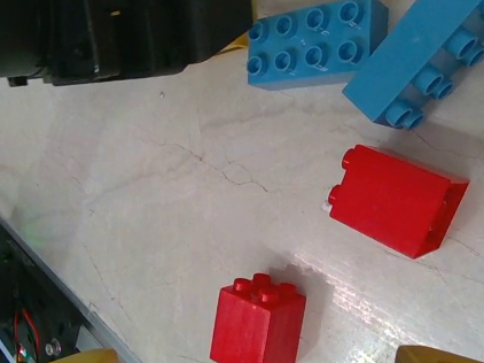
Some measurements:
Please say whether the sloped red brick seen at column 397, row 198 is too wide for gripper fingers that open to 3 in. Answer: no
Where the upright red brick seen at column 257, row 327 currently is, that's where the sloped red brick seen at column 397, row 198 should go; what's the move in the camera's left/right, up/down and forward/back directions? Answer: left by 2.0 in, down by 2.4 in, forward by 1.7 in
